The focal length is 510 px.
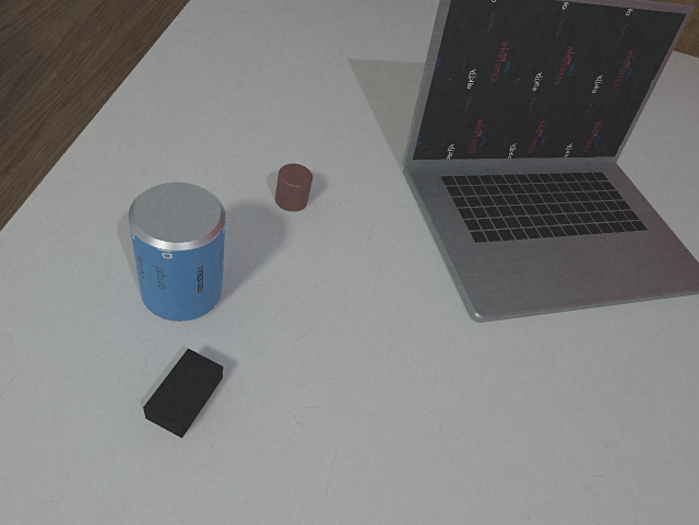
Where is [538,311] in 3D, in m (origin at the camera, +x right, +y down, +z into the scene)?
(0.204, 0.052, 0.556)

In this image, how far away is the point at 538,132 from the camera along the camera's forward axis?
69.4cm

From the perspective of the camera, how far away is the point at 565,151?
2.392 ft

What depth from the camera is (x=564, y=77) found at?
65.1 centimetres

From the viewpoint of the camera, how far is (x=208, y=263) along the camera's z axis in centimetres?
41.5

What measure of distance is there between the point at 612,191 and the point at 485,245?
25.4 cm

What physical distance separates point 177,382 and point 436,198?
37.6 cm

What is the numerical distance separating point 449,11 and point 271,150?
0.847ft

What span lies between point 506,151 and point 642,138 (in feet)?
1.073

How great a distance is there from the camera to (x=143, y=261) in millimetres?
405

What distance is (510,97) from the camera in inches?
25.39

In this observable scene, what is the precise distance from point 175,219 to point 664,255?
599 mm

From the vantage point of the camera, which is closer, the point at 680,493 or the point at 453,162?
the point at 680,493

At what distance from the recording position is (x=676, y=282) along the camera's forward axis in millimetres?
632

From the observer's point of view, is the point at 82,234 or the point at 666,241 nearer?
the point at 82,234

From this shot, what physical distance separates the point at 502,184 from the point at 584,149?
6.18 inches

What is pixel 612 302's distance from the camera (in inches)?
23.23

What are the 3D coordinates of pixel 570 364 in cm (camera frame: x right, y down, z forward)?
(22.8, 10.6, 53.3)

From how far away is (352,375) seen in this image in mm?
470

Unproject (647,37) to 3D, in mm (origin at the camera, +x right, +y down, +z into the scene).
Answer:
(375, -283, 653)
